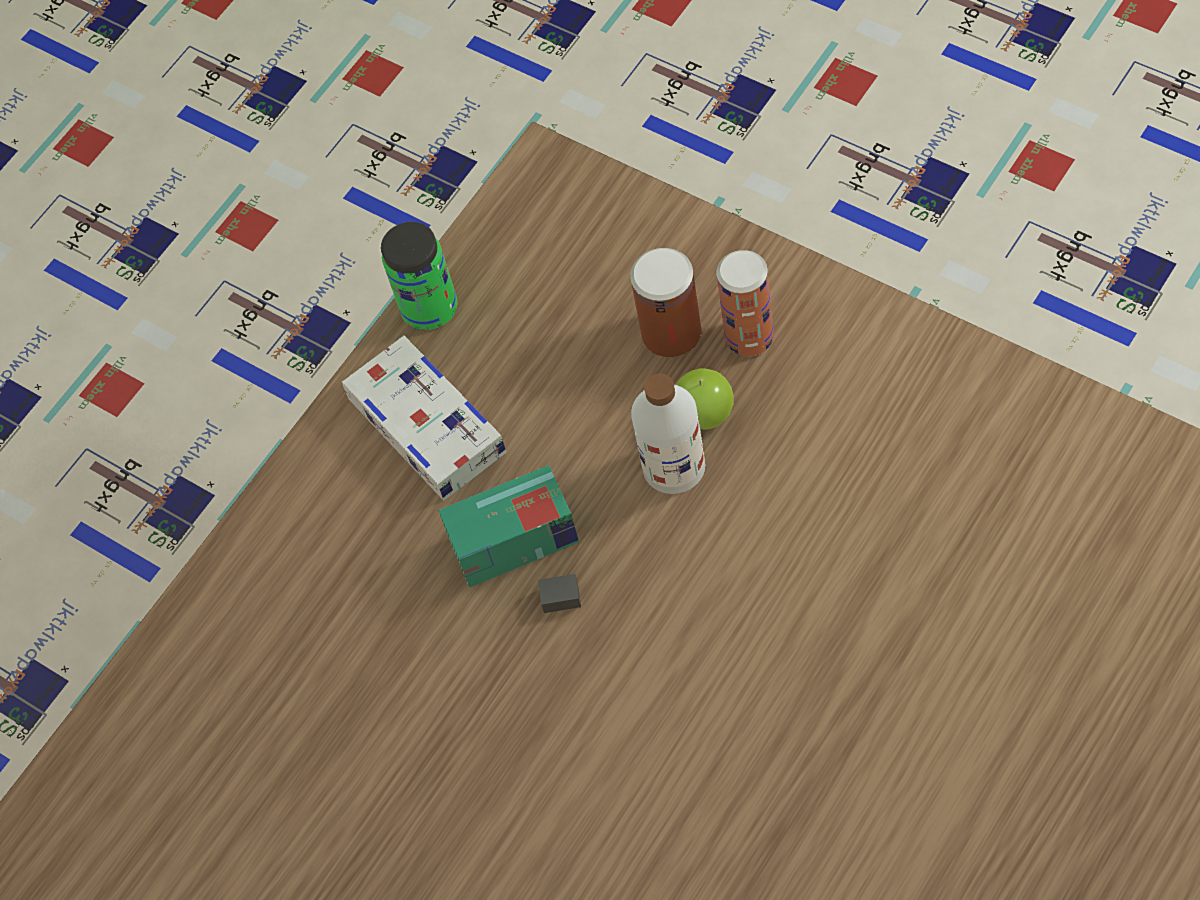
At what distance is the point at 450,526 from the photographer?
2.322 m

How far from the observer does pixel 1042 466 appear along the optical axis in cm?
234.9

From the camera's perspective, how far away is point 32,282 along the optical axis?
11.157ft

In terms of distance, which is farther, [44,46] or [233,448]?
[44,46]

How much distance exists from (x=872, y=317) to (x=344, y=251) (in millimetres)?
1134

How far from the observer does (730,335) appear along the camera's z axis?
2.428 m

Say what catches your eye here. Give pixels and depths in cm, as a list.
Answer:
- can (666,302): 236.8 cm

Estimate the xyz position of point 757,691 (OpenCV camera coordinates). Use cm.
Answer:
(15.7, 24.1, 226.4)

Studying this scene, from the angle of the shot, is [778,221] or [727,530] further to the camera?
[778,221]

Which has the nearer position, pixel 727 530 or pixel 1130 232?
pixel 727 530

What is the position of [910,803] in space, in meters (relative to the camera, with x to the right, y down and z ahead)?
(0.300, 0.341, 2.188)

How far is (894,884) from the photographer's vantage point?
2.151m

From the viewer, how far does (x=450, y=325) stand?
2.522m

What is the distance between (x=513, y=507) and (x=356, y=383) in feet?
0.832

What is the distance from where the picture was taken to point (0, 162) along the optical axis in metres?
3.522

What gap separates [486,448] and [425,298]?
7.41 inches

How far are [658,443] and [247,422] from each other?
1.097 meters

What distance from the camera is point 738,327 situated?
7.883ft
